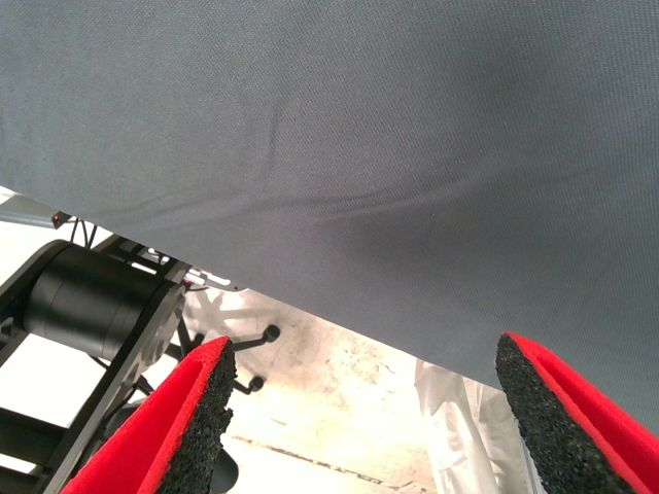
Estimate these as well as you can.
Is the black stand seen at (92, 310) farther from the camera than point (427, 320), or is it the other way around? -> the black stand seen at (92, 310)
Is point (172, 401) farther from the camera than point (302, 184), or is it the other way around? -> point (302, 184)
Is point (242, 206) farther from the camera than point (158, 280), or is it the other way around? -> point (158, 280)
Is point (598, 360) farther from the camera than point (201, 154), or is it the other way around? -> point (598, 360)
